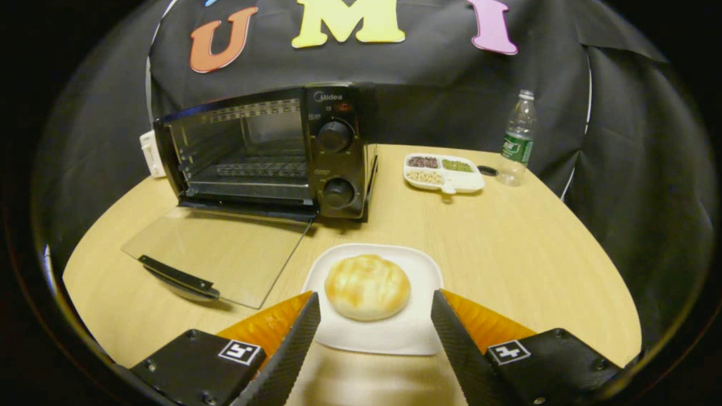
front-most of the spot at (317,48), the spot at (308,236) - the spot at (308,236)
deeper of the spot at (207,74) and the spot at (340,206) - the spot at (207,74)
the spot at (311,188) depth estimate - 31.0cm
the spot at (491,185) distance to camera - 42.2cm
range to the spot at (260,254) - 28.8cm
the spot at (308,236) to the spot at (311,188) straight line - 7.9cm
